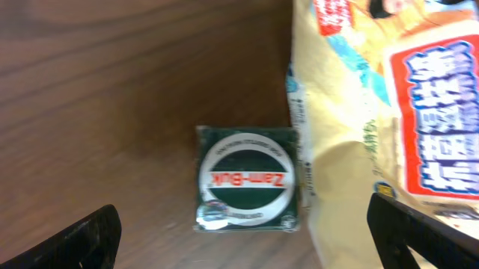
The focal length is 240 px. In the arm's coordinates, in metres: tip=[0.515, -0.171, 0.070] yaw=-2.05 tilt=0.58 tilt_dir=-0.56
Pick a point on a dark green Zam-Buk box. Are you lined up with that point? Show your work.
Dark green Zam-Buk box: pixel (247, 164)
Where the gripper would land: (232, 204)
Gap right in the image ~ 0.009 m
Gap up in the image ~ 0.024 m
Image right, in the arm's axes = (cos(yaw), sin(yaw)) = (cos(-2.05), sin(-2.05)) = (-0.461, -0.887)
Image up, in the arm's axes = (-sin(yaw), cos(yaw)) = (0.887, -0.461)
Move = gap right * image right + gap up * image up = 0.009 * (-0.461, -0.887) + 0.024 * (0.887, -0.461) = (0.017, -0.019) m
New position = tip + move = (0.515, -0.171) + (0.017, -0.019) = (0.532, -0.190) m
Distance to move = sqrt(0.017**2 + (-0.019)**2) = 0.025 m
Lined up (within 0.02 m)? 0.025 >= 0.02, so no
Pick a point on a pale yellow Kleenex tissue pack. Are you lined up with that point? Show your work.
Pale yellow Kleenex tissue pack: pixel (383, 71)
Where the gripper would land: (232, 204)
Gap right in the image ~ 0.086 m
Gap up in the image ~ 0.077 m
Image right, in the arm's axes = (cos(yaw), sin(yaw)) = (cos(-2.05), sin(-2.05)) = (-0.461, -0.887)
Image up, in the arm's axes = (-sin(yaw), cos(yaw)) = (0.887, -0.461)
Move = gap right * image right + gap up * image up = 0.086 * (-0.461, -0.887) + 0.077 * (0.887, -0.461) = (0.029, -0.112) m
New position = tip + move = (0.515, -0.171) + (0.029, -0.112) = (0.544, -0.283) m
Distance to move = sqrt(0.029**2 + (-0.112)**2) = 0.116 m
Lined up (within 0.02 m)? 0.116 >= 0.02, so no
